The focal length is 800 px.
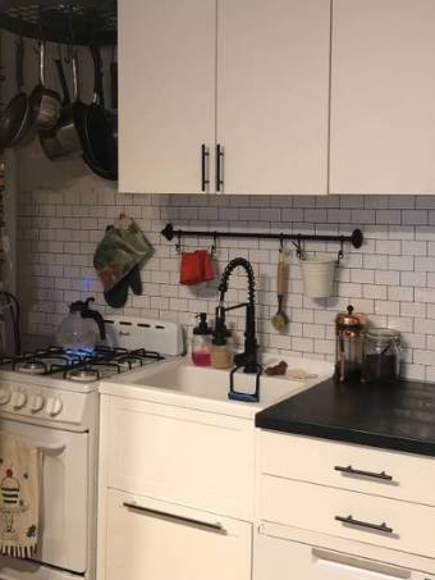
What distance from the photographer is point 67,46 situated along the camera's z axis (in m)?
3.21

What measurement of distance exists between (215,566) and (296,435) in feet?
1.83

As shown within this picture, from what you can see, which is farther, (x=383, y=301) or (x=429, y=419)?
(x=383, y=301)

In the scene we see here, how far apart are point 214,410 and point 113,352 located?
77 cm

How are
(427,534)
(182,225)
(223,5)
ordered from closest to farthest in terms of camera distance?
(427,534), (223,5), (182,225)

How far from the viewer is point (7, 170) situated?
328 cm

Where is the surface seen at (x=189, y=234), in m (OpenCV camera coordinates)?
(-0.10, -0.21, 3.02)

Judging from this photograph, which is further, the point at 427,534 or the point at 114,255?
the point at 114,255

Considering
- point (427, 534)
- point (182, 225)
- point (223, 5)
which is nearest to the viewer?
point (427, 534)

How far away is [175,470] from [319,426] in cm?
58

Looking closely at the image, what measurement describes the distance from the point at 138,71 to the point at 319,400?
1.25m

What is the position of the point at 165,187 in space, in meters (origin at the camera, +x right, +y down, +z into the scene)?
(-0.18, -0.35, 2.68)

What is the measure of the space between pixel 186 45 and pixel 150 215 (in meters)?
0.75

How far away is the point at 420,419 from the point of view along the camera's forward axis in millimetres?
2191

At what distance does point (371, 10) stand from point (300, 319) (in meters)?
1.08

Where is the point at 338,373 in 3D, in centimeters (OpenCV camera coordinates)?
(40, 27, 264)

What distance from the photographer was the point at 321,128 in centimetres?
239

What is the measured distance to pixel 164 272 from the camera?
10.2 ft

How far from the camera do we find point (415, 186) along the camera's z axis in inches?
89.2

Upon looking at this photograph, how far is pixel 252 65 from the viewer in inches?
97.8

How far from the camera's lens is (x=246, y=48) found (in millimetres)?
2487

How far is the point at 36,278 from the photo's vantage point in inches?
135

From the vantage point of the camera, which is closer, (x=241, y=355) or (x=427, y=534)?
(x=427, y=534)
